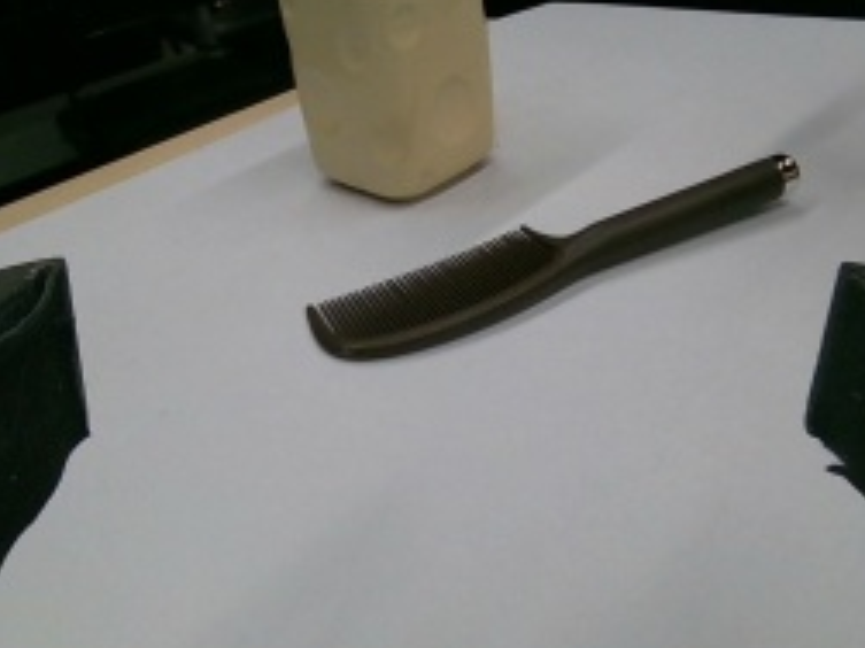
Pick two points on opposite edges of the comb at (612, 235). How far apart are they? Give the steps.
Real size ≈ 21.8 cm
Endpoints: (320, 344), (798, 167)
Size in the image = √((798 − 320)² + (344 − 167)²) = 510 px
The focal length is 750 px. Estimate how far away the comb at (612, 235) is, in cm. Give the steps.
Distance = focal length × real size ÷ size in the image = 750 × 21.8 ÷ 510 = 32.1 cm
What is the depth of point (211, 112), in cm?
127.4
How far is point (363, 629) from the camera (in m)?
0.188
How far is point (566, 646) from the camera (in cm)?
17.7
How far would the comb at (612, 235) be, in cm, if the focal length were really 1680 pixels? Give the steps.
Distance = focal length × real size ÷ size in the image = 1680 × 21.8 ÷ 510 = 71.8 cm
